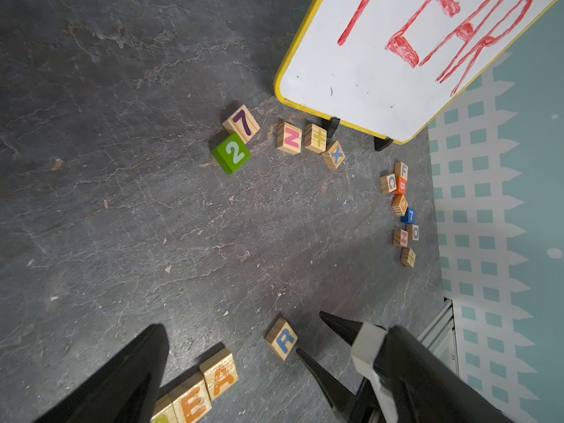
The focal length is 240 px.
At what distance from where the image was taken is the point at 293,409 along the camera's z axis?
30.4cm

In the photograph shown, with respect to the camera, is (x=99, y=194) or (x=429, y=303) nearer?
(x=99, y=194)

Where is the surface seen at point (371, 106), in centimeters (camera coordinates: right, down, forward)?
(12.9, -14.3, 34.5)

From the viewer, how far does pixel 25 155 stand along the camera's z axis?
6.17 inches

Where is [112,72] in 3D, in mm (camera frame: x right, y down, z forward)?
(-141, -108, 189)

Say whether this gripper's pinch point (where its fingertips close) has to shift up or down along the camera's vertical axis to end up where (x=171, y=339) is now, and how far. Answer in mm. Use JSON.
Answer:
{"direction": "down", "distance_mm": 61}

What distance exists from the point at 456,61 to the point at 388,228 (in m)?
0.270

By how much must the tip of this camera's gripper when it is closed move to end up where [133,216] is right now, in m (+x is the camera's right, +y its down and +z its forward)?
(-0.123, -0.044, 0.101)

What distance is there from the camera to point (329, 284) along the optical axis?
0.354m

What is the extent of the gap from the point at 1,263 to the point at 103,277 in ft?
0.187

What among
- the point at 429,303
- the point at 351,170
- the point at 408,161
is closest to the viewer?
the point at 351,170

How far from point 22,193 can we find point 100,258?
0.064 m

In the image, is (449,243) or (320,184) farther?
(449,243)

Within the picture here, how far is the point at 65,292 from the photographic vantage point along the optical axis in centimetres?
16.9

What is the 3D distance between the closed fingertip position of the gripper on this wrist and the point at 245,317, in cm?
18.3

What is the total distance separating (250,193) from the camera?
272 millimetres

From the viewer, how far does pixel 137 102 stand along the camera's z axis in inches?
7.89

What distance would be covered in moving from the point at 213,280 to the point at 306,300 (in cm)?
14.0

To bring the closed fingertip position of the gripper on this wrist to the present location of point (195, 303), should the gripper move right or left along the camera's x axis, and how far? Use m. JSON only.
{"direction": "left", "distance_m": 0.081}

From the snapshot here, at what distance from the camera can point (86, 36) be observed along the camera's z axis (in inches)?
7.03

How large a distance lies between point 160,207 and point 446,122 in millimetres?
710

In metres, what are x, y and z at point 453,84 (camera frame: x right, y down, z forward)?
(0.279, -0.194, 0.389)

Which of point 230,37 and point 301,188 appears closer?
point 230,37

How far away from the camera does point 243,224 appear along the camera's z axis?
0.265m

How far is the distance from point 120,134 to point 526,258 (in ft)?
2.572

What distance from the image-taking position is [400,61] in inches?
11.86

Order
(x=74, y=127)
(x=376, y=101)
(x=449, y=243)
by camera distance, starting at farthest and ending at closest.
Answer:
(x=449, y=243)
(x=376, y=101)
(x=74, y=127)
